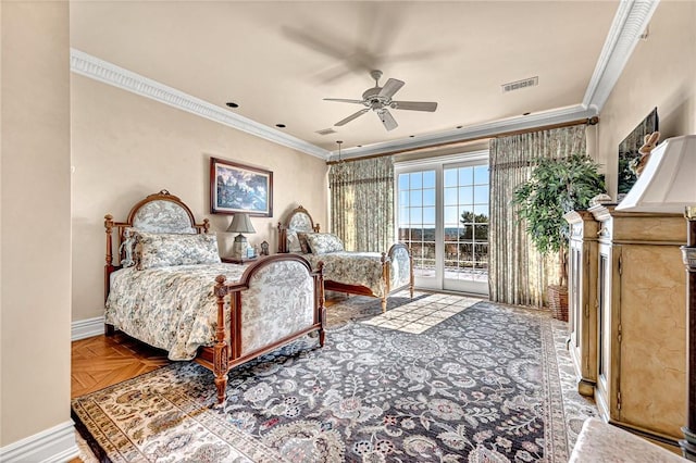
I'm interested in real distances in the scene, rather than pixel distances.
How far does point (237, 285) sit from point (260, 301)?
0.26 m

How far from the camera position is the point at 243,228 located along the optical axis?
4406mm

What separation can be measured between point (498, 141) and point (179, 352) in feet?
16.3

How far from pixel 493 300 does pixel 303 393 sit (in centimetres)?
371

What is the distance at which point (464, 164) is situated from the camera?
5387 mm

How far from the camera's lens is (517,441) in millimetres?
1653

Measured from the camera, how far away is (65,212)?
156cm

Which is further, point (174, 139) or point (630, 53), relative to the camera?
point (174, 139)

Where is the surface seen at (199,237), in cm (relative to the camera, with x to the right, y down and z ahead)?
(-179, 7, 376)

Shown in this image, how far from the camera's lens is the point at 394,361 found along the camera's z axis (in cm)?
267

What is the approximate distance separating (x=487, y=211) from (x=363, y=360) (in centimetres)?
357

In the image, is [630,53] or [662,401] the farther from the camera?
[630,53]

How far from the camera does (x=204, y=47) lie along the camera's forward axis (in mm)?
2877

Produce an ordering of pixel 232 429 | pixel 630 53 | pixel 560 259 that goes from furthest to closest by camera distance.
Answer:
pixel 560 259 > pixel 630 53 > pixel 232 429

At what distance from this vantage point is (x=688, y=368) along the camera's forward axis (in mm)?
927

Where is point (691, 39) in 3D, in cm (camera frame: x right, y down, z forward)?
(189, -106, 172)

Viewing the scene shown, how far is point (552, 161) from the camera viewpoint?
14.0 ft

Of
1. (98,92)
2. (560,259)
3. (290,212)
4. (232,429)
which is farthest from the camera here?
(290,212)

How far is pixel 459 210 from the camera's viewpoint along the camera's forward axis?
5418 mm

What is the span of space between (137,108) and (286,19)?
2.29 m

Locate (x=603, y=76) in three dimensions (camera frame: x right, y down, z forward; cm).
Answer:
(266, -162, 326)

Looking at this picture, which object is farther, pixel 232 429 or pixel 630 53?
pixel 630 53

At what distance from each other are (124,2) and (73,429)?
9.24 feet
